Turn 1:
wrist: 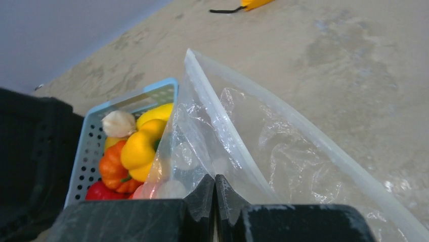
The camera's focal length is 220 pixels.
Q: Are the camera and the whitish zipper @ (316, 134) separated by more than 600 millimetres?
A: No
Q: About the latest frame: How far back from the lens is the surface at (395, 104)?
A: ~231 millimetres
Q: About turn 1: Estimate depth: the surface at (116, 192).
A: ~327 millimetres
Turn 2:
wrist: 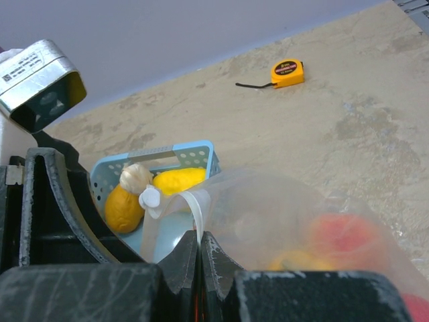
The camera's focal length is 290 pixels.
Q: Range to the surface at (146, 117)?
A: ~641 millimetres
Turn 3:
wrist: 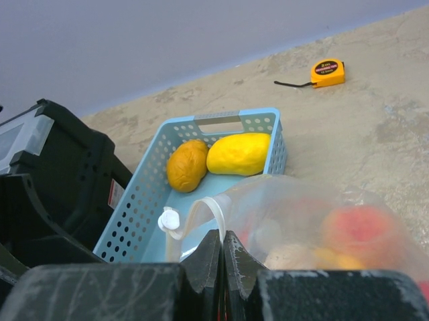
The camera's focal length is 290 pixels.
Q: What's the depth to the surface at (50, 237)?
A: ~218 millimetres
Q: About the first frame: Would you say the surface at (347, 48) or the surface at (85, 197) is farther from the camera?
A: The surface at (85, 197)
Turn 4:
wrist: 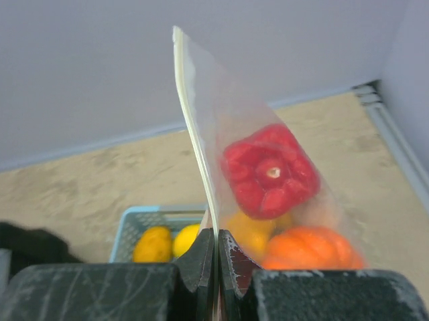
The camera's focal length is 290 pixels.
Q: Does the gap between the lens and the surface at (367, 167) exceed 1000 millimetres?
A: No
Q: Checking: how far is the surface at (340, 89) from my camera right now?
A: ~672 millimetres
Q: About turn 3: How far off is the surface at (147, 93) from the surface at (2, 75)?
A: ~403 millimetres
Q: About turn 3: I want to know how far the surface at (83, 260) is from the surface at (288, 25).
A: ~597 millimetres
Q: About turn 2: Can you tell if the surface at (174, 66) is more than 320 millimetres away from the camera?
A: Yes
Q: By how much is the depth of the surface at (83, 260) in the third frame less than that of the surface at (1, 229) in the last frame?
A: 153 millimetres
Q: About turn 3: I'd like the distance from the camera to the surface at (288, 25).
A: ~618 millimetres
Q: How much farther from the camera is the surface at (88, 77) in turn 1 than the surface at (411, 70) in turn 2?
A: 167 millimetres
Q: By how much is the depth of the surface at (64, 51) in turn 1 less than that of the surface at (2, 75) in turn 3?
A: 136 millimetres
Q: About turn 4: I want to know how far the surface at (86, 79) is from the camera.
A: ~586 millimetres
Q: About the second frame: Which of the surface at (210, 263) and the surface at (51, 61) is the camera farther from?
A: The surface at (51, 61)
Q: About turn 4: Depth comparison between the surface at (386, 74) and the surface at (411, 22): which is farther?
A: The surface at (386, 74)
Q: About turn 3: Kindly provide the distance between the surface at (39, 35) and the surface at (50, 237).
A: ~668 millimetres
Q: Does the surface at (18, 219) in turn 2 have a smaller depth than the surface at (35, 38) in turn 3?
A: Yes
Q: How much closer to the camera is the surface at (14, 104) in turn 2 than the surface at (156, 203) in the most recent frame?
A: 453 millimetres
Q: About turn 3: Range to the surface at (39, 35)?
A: ~704 millimetres
